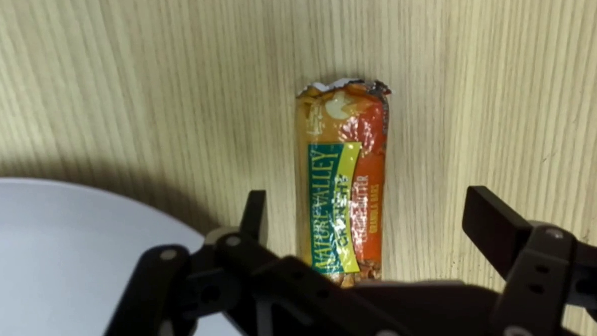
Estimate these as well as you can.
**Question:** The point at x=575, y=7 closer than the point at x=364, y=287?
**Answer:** no

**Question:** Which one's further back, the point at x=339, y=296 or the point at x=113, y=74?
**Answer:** the point at x=113, y=74

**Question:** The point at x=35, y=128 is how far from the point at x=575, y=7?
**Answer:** 27.5 cm

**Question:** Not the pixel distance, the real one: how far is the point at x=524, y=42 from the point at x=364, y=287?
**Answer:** 17.0 cm

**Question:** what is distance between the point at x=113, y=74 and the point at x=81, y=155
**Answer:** 4.4 cm

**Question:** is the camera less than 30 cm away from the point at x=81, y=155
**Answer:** yes

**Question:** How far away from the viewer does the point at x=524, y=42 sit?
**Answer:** 19.0 cm

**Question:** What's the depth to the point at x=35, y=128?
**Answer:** 17.3 cm

